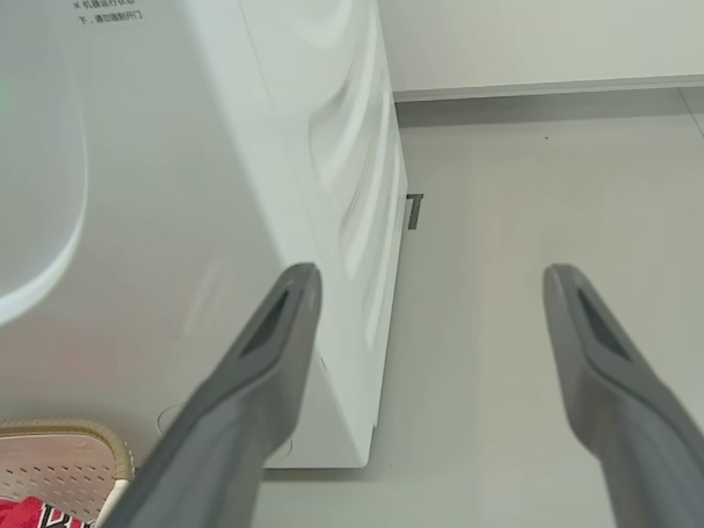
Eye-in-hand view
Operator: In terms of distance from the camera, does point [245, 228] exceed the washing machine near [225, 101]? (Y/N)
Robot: Y
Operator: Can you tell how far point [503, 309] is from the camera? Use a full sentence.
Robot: Point [503, 309] appears at a camera distance of 0.610 metres.
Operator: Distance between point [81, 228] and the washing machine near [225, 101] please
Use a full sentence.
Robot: Measured in 3D, the distance from point [81, 228] to the washing machine near [225, 101] is 0.115 metres.
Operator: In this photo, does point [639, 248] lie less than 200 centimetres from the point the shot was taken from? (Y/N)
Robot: Y
